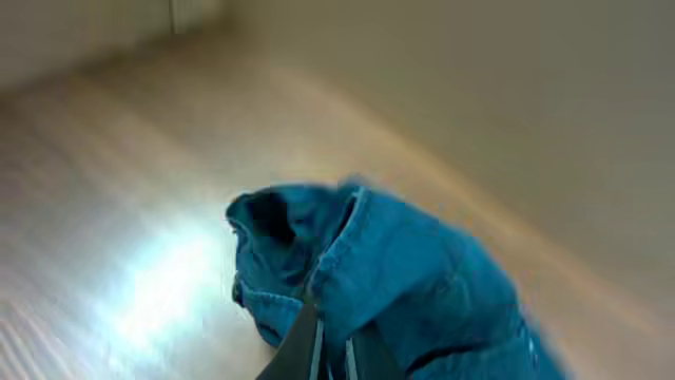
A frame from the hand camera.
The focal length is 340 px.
(1) Which is further off, point (525, 124) or point (149, 71)?
Solution: point (149, 71)
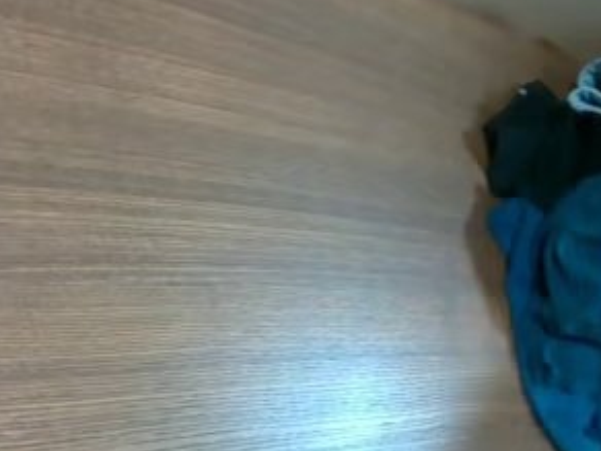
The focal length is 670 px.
(2) Which is further off, point (581, 373) or point (114, 384)?
Solution: point (581, 373)
